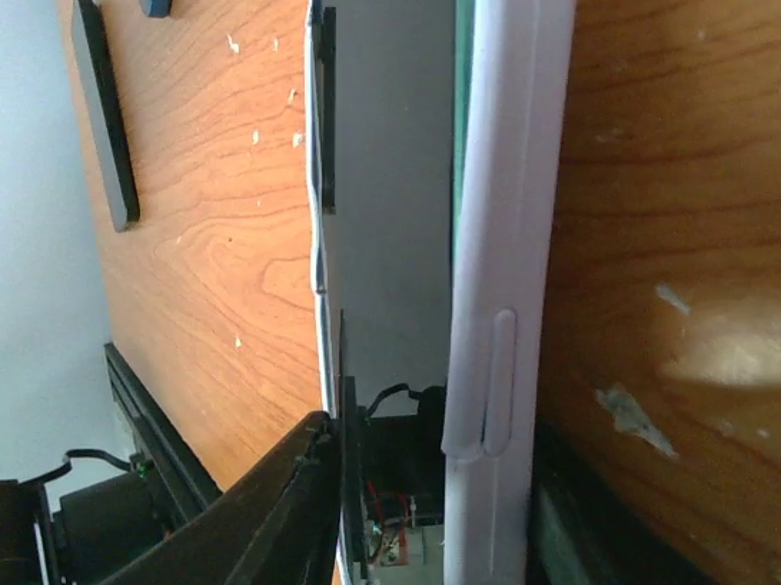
[request] The phone at (89,40): nearer than 20 centimetres to the end effector's fingertips?
A. Yes
B. No
[reply] B
